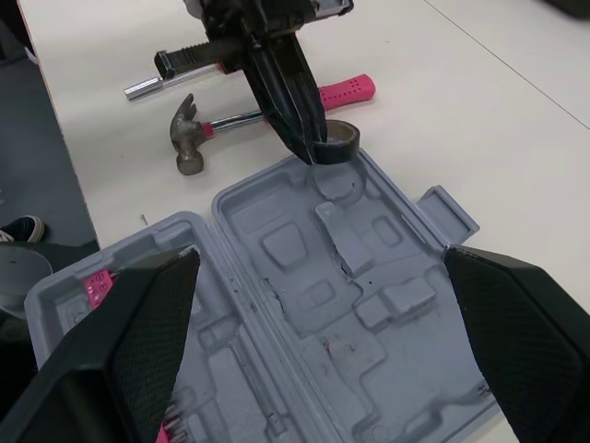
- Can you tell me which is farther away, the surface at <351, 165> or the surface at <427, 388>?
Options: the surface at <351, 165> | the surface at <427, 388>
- the surface at <351, 165>
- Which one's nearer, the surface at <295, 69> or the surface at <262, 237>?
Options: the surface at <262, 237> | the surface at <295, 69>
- the surface at <295, 69>
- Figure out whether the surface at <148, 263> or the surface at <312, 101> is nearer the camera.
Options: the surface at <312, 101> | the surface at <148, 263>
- the surface at <148, 263>
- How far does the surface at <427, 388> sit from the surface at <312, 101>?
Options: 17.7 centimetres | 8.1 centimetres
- 17.7 centimetres
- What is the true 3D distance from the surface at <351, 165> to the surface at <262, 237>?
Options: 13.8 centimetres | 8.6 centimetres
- 8.6 centimetres
